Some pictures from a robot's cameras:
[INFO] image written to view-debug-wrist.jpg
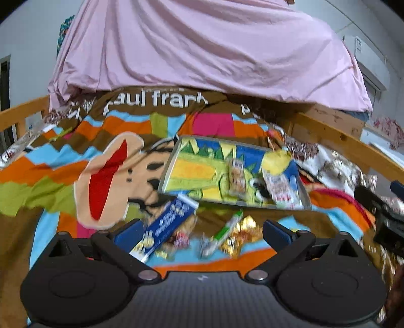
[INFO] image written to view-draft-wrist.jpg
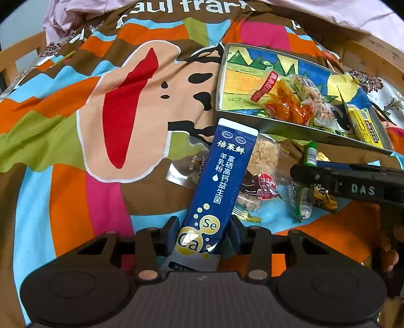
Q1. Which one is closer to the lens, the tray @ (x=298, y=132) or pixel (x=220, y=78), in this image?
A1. tray @ (x=298, y=132)

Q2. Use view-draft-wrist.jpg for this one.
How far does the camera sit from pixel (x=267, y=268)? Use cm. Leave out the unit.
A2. 6.2

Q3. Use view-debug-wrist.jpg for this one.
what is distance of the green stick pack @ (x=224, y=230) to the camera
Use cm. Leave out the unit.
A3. 32.6

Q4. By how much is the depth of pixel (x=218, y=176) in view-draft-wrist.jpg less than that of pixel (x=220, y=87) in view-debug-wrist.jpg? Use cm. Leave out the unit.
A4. 52.9

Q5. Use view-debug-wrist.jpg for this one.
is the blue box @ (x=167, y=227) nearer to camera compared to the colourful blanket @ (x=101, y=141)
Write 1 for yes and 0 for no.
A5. 1

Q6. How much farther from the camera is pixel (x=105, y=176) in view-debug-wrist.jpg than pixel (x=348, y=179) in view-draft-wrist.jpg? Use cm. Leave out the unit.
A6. 25.8

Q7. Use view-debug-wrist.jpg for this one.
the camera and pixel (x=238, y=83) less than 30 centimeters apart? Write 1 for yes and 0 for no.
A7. 0

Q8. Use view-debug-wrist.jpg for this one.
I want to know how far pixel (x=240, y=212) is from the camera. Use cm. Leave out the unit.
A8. 37.5

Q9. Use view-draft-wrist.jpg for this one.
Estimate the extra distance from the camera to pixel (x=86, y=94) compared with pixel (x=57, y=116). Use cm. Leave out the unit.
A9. 3.3

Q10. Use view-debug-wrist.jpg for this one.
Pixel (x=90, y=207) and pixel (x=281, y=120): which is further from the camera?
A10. pixel (x=281, y=120)

